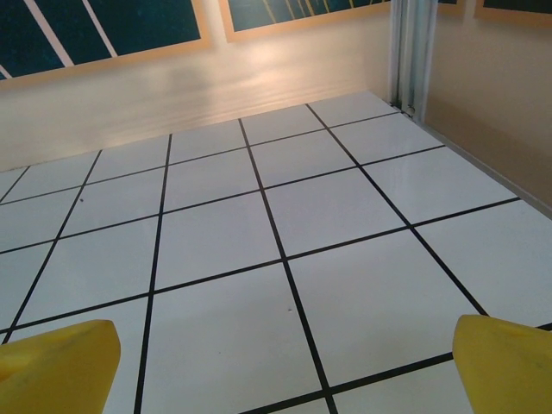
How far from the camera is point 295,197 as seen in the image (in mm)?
320

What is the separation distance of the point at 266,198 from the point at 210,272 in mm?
97

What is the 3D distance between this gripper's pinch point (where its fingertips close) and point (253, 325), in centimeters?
12.9

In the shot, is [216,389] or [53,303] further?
[53,303]

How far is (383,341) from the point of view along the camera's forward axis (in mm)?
194

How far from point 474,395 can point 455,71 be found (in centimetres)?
42.6

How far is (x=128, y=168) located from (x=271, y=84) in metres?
0.23

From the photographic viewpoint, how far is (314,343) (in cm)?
19.9

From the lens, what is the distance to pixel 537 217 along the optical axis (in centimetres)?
25.3

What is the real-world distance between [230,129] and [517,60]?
32.9cm

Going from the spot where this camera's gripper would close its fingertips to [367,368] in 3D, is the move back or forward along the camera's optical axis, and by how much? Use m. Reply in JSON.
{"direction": "forward", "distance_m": 0.090}

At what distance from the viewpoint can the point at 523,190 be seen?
32.3 centimetres

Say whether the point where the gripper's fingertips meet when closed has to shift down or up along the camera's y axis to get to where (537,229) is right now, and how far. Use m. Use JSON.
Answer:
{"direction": "up", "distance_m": 0.021}

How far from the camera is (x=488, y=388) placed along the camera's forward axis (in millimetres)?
78

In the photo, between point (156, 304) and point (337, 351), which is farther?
point (156, 304)

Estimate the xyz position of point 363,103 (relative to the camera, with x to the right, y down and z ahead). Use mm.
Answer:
(123, -150, 474)

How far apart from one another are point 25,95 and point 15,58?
43 millimetres

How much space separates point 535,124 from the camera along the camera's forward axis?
315 mm

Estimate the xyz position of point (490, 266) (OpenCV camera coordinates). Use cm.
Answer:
(14.3, 3.7, 22.5)

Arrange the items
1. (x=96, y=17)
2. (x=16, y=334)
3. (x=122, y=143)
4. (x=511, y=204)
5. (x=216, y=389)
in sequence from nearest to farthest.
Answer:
(x=216, y=389)
(x=16, y=334)
(x=511, y=204)
(x=96, y=17)
(x=122, y=143)

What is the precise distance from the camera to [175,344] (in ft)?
0.70

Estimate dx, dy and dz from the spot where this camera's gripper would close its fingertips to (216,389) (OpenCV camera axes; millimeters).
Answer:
(-35, 64, 93)

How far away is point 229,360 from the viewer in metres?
0.20

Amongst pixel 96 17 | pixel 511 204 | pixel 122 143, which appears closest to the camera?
pixel 511 204

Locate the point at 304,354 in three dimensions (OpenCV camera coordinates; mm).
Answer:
(17, 82, 195)

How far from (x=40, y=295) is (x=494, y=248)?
33.9 cm
